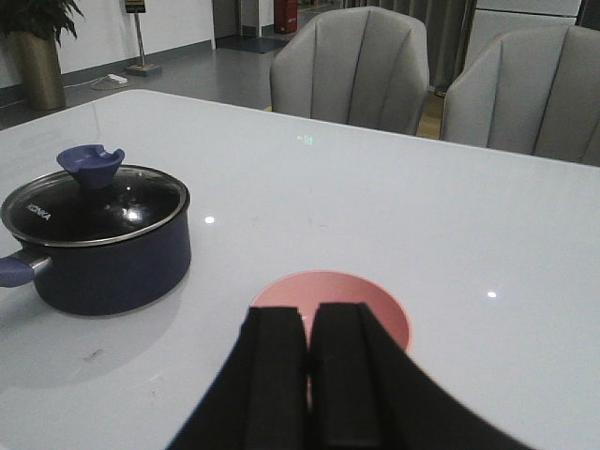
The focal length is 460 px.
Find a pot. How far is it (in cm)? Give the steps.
Pixel: (98, 225)
Endpoints: (95, 144), (95, 314)
Size in pixels = 314 - 144 = 170 px
Real size: about 16.9 cm
Depth = focal length * real size / size in pixels = 460 * 16.9 / 170 = 45.7 cm
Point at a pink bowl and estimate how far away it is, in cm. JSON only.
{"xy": [303, 290], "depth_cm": 42.7}
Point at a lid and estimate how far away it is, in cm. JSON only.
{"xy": [54, 211], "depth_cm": 43.7}
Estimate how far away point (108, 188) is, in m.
0.46
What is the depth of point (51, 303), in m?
0.46
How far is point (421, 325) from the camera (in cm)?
45.4
